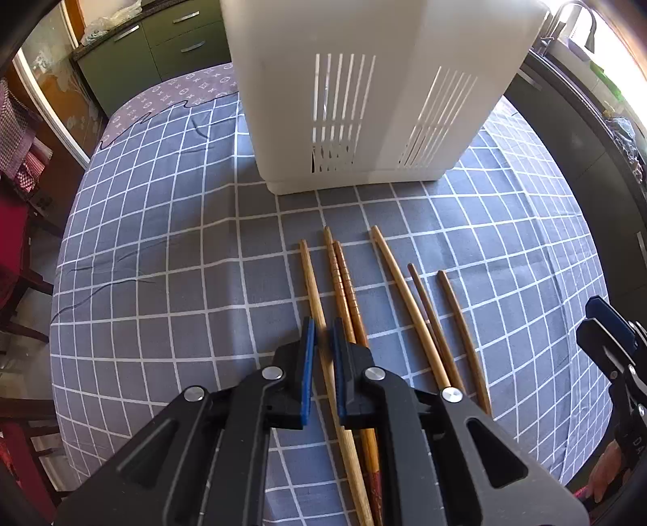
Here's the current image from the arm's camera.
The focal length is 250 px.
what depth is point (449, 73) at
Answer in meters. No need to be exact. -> 0.07
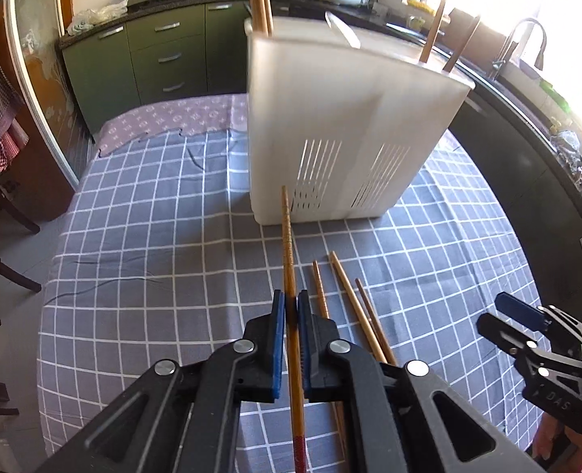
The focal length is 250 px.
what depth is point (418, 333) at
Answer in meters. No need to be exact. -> 0.18
